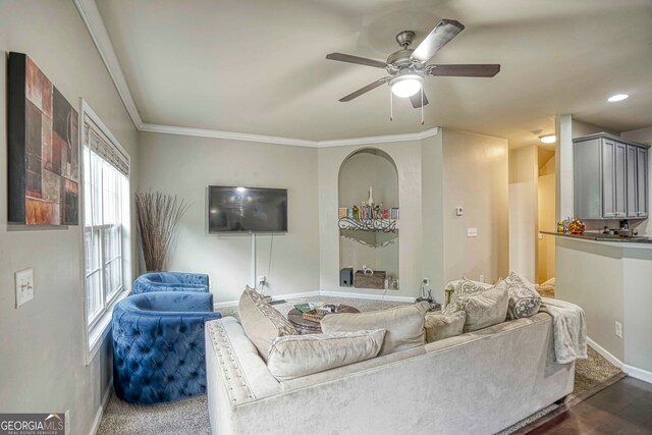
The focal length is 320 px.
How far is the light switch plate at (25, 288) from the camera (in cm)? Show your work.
Endpoints: (23, 269), (24, 304)
True span: about 12.5 cm
Span in the image = sqrt((24 - 23)^2 + (304 - 269)^2) = 35 px
Depth = focal length * true span / span in the image = 320 * 12.5 / 35 = 114.3 cm
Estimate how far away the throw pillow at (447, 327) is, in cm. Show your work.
Endpoints: (424, 327), (463, 327)
True span: about 22.4 cm
Span in the image = 463 - 424 = 39 px
Depth = focal length * true span / span in the image = 320 * 22.4 / 39 = 183.8 cm
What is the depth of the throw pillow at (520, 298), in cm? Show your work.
Endpoints: (513, 271), (525, 317)
True span: about 30.7 cm
Span in the image = sqrt((525 - 513)^2 + (317 - 271)^2) = 48 px
Depth = focal length * true span / span in the image = 320 * 30.7 / 48 = 204.7 cm
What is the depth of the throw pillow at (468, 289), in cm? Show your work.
Endpoints: (444, 311), (486, 283)
True span: about 39.6 cm
Span in the image = sqrt((486 - 444)^2 + (311 - 283)^2) = 50 px
Depth = focal length * true span / span in the image = 320 * 39.6 / 50 = 253.4 cm
